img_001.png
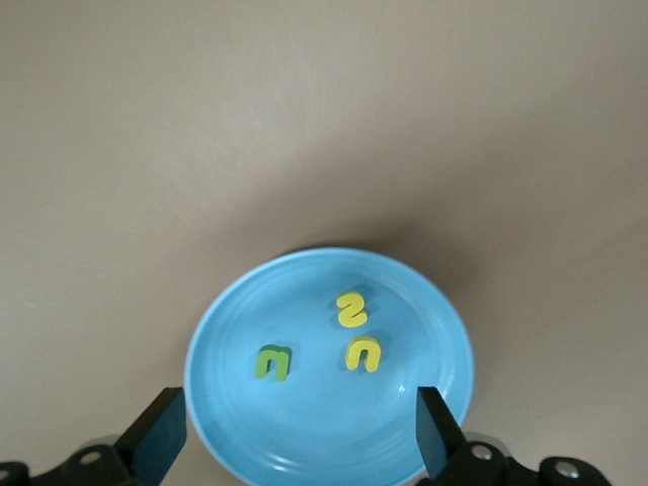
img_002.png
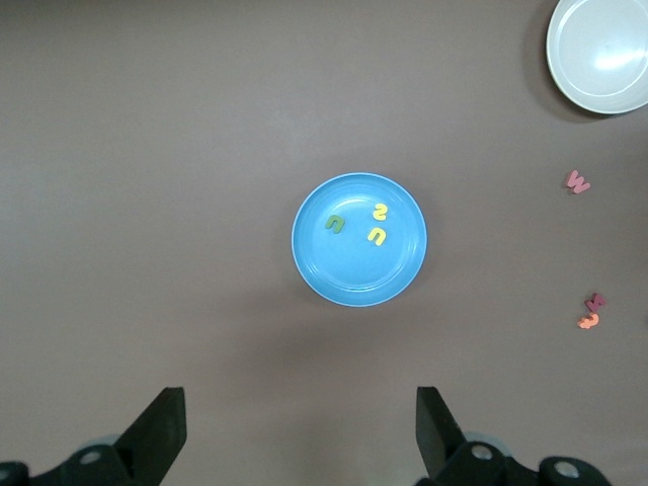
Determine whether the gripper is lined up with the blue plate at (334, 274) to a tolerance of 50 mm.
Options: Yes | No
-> Yes
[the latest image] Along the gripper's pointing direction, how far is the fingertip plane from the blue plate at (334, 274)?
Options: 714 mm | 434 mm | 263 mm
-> 434 mm
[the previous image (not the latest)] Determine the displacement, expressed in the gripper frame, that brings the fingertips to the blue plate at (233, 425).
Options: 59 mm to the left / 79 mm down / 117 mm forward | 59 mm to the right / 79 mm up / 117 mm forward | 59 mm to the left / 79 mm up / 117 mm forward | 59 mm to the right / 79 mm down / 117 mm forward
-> 59 mm to the left / 79 mm down / 117 mm forward
